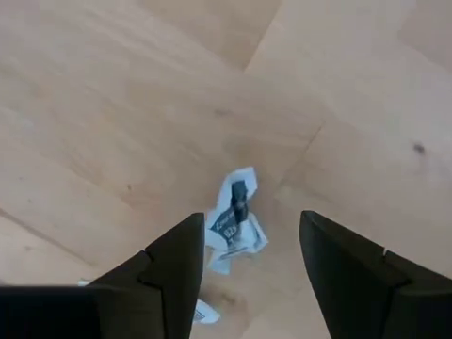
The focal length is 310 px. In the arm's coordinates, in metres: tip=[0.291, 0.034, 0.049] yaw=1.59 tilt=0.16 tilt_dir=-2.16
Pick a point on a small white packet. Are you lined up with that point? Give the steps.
Small white packet: at (235, 236)
Spot straight below the gripper: (256, 183)
Error right in the image ≈ -0.010 m
Error up in the image ≈ -0.027 m
Image right, in the arm's axes = (cos(yaw), sin(yaw)) = (cos(1.59), sin(1.59)) = (-0.019, 1.000)
Image up, in the arm's axes = (-sin(yaw), cos(yaw)) = (-1.000, -0.019)
Move = error right * image right + error up * image up = -0.010 * (-0.019, 1.000) + (-0.027) * (-1.000, -0.019) = (0.027, -0.009) m
Target = tip + move = (0.291, 0.034) + (0.027, -0.009) = (0.318, 0.025) m
Distance to move = sqrt(0.027^2 + (-0.009)^2) = 0.028 m
Lined up (within 0.02 m)? 0.028 >= 0.02, so no
